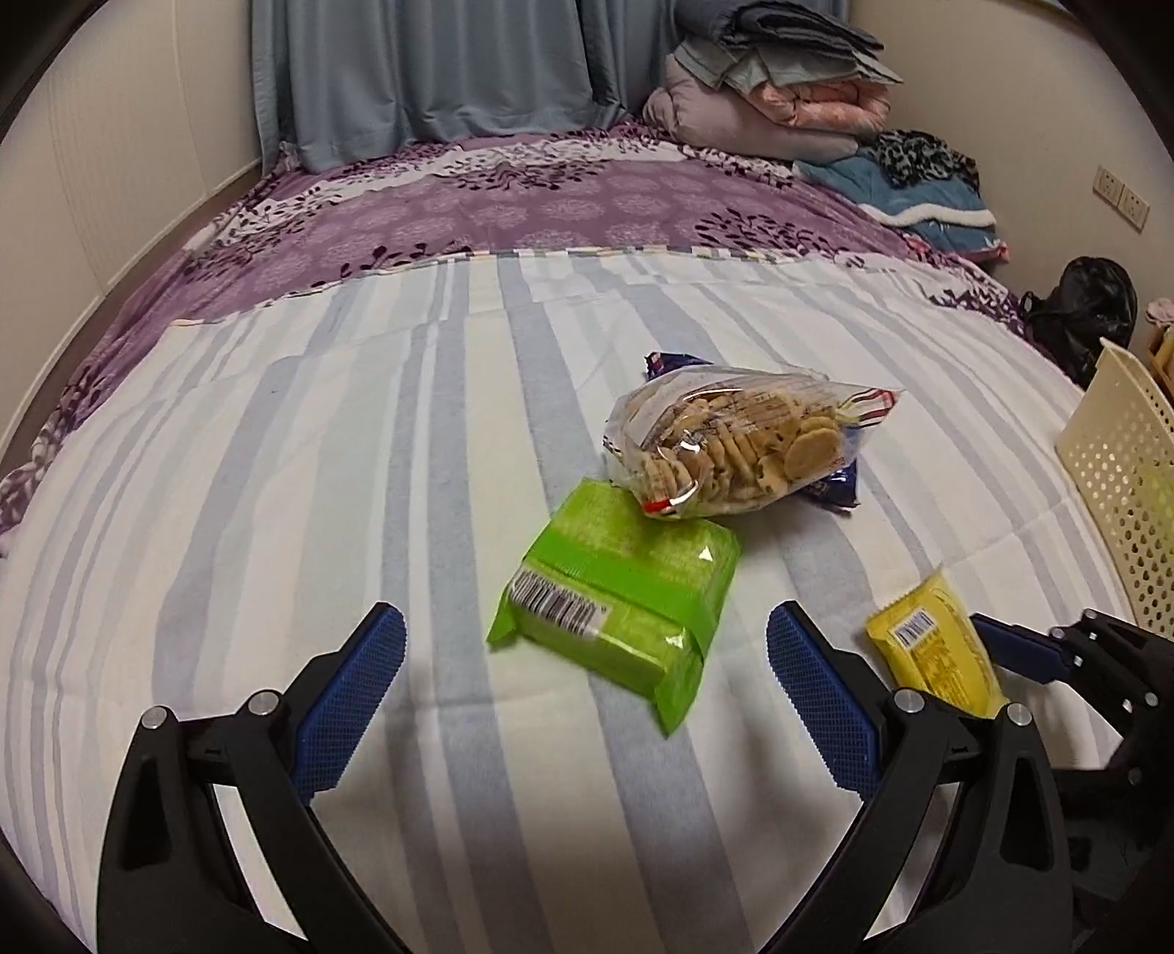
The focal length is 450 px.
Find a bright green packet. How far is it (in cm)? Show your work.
Position in the image: (621, 591)
Endpoints: (531, 547), (712, 639)
Apparent size = √((712 - 531)² + (639 - 547)²) = 203 px
True size ≈ 6.4 cm
Distance from the camera = focal length · true size / apparent size = 450 · 6.4 / 203 = 14.2 cm
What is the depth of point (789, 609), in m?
0.103
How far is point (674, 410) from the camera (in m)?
0.134
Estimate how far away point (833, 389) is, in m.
0.138
